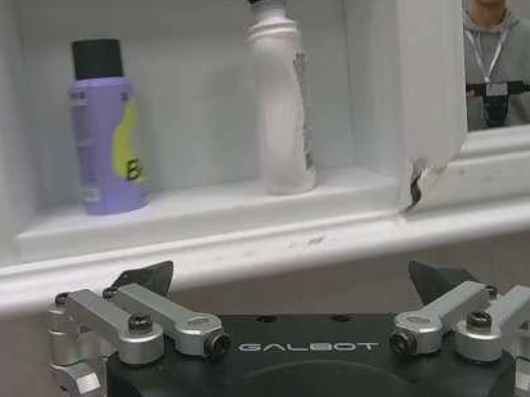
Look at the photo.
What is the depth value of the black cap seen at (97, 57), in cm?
34 cm
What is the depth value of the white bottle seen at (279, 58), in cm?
34 cm
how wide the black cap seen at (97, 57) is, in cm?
3 cm
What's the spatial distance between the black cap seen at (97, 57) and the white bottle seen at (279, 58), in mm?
123 mm
